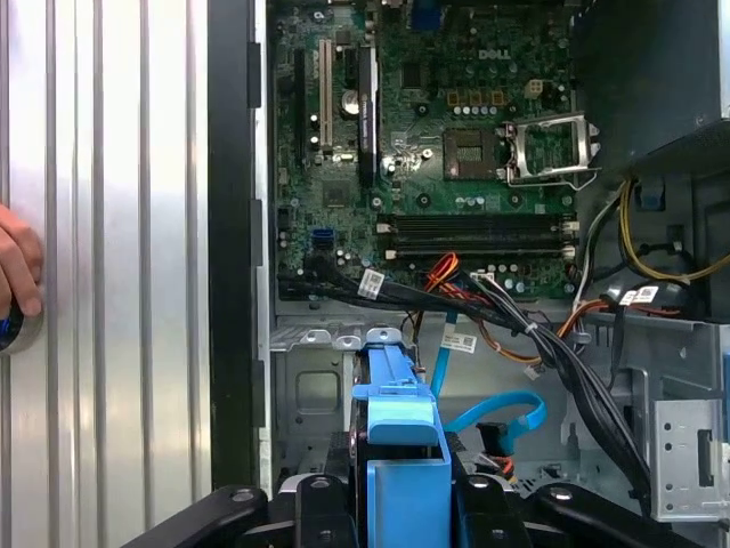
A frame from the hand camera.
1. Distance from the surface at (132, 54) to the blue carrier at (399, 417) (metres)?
0.411
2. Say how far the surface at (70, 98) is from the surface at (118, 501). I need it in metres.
0.347
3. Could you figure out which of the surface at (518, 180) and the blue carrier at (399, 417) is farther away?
surface at (518, 180)
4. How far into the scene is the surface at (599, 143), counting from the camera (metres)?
0.346
